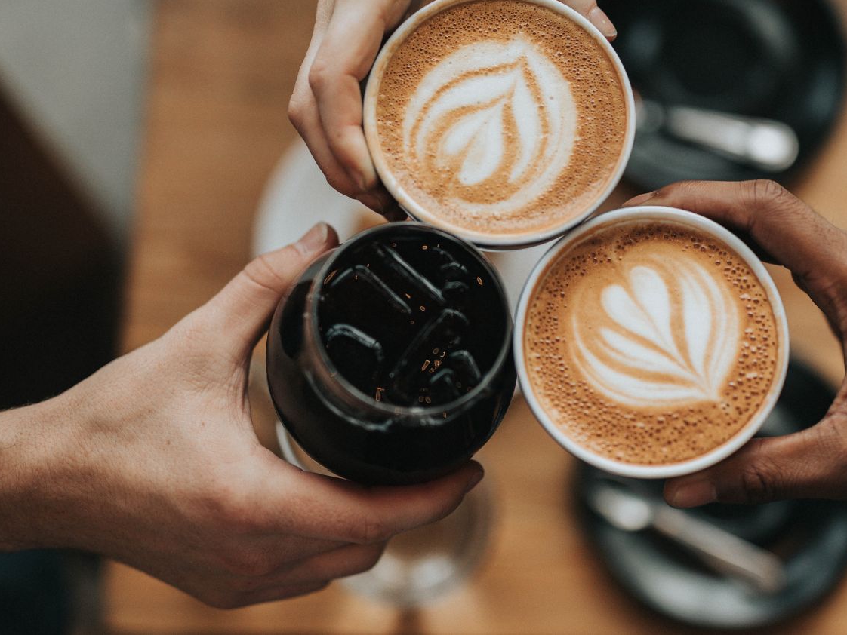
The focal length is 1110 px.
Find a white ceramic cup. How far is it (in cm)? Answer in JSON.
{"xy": [702, 229], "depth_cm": 38.5}
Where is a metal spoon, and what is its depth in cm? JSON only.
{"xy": [690, 536], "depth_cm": 51.7}
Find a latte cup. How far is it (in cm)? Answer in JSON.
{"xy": [636, 343], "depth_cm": 38.5}
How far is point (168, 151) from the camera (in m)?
0.54
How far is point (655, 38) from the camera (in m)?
0.55
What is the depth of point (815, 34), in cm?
54.5
